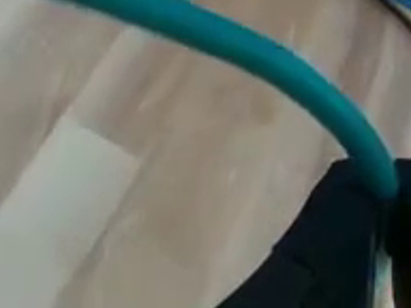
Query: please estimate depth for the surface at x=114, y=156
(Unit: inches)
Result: 12.1 inches.
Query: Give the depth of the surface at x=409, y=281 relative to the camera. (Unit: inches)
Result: 3.2 inches.
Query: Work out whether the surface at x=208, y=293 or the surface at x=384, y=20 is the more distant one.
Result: The surface at x=384, y=20.
